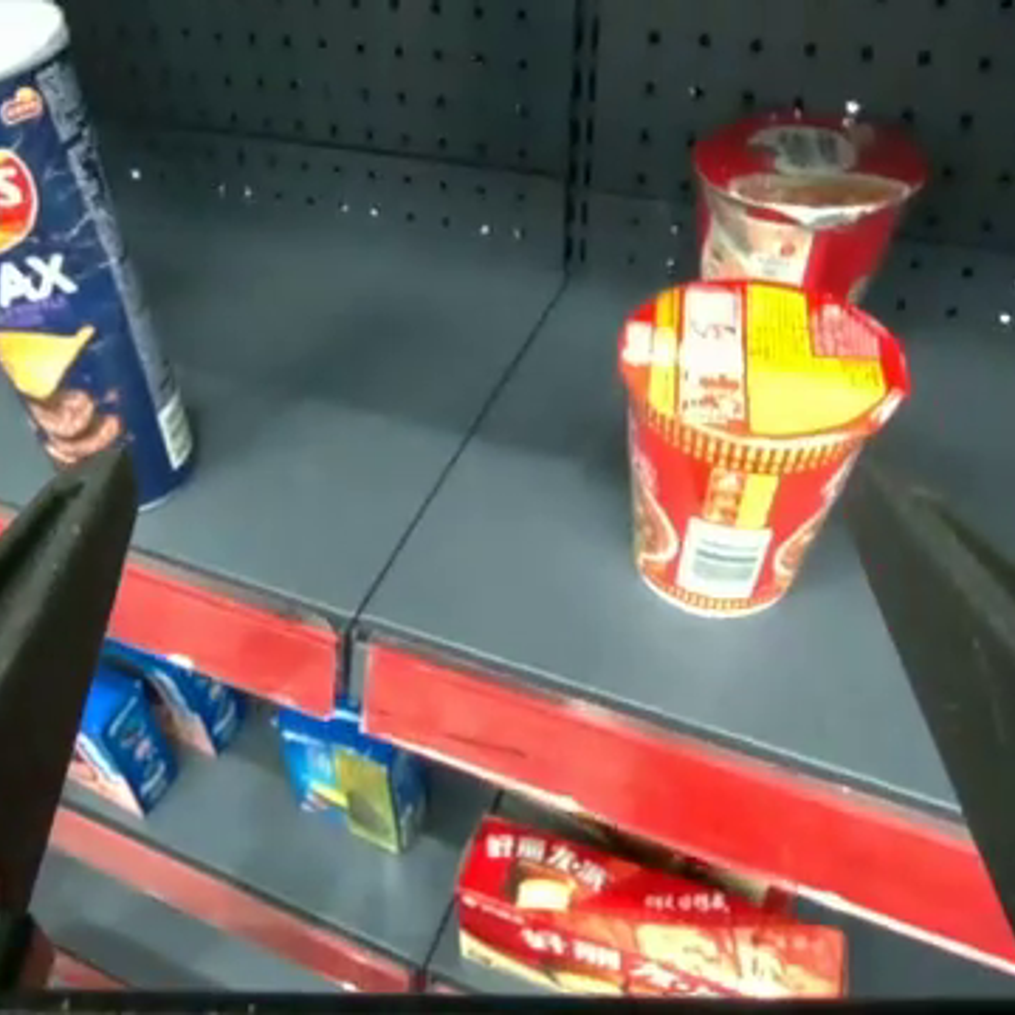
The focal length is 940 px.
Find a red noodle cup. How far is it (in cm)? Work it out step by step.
Location: (810, 179)
Opposite edges: (700, 186), (898, 217)
Size in pixels = sqrt((898 - 700)**2 + (217 - 186)**2) = 200 px
True size ~ 8.7 cm
Depth = focal length * true size / size in pixels = 940 * 8.7 / 200 = 40.9 cm
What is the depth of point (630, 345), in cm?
33.4
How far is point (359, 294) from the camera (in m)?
0.56
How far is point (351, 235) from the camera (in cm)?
61.3
